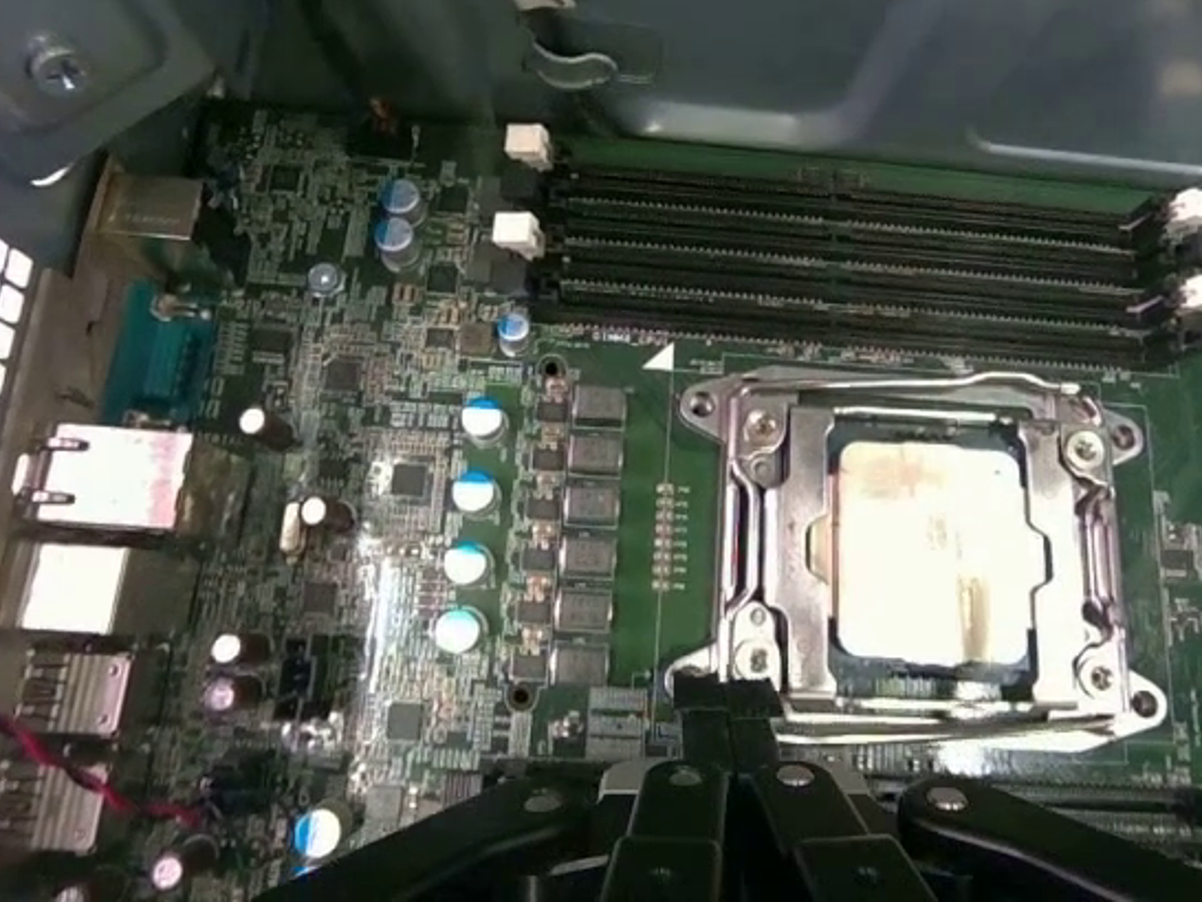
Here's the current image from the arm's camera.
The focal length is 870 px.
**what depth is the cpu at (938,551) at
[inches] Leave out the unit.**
6.9

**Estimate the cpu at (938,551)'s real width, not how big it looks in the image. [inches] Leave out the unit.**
1.9

